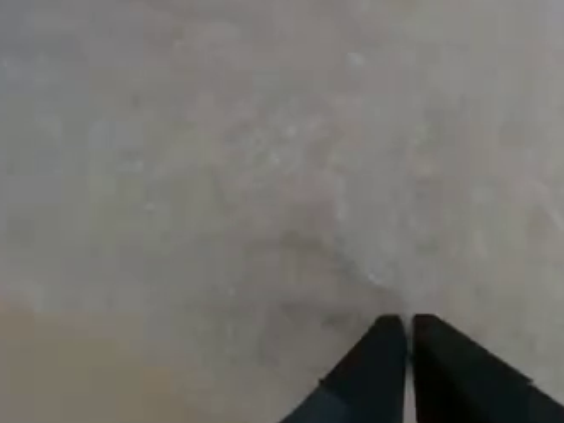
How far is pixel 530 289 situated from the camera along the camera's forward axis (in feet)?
0.417

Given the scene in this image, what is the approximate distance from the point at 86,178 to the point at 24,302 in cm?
2.8

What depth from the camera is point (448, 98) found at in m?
0.130

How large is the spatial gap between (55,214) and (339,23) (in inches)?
2.96

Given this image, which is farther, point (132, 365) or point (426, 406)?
point (132, 365)

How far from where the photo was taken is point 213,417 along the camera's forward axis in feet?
0.389

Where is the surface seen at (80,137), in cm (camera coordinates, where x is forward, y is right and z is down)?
(12.2, -4.2, -1.5)

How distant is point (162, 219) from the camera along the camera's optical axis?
0.122m

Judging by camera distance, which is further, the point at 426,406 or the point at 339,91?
the point at 339,91

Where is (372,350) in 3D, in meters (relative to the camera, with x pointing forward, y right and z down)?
(0.082, 0.014, 0.021)

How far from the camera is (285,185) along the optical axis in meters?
0.125

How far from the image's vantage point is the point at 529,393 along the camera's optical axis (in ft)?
0.215

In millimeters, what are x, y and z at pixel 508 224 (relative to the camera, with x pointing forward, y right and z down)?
(128, 55, 3)

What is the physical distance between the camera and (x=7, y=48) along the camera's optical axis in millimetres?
122

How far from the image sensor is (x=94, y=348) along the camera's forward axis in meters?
0.118

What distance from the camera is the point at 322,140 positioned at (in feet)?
0.414

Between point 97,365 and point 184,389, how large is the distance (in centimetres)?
1.9

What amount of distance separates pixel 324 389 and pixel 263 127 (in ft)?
0.228

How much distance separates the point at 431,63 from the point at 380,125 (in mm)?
20

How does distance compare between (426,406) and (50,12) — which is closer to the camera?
(426,406)

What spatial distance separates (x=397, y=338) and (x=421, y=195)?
0.047m
